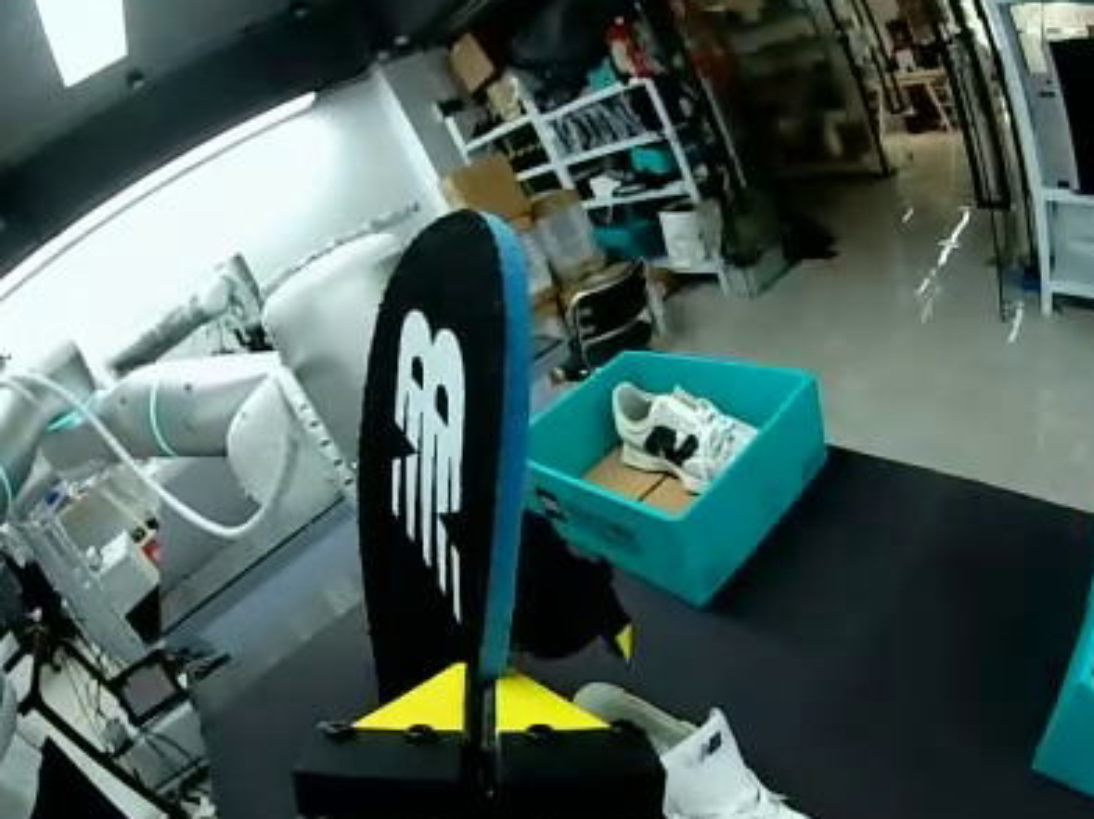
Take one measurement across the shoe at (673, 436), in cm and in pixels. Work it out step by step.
True span ≈ 11.9 cm
Edges: (659, 469), (691, 395)
Span in the image = √((691 − 659)² + (469 − 395)²) = 81 px
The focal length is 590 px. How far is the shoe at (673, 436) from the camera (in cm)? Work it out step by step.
Depth = focal length × true span / span in the image = 590 × 11.9 / 81 = 86.7 cm
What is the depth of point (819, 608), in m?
0.54
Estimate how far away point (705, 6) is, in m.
2.50
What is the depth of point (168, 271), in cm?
391.4
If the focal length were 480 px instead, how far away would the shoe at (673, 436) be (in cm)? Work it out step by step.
Depth = focal length × true span / span in the image = 480 × 11.9 / 81 = 70.5 cm
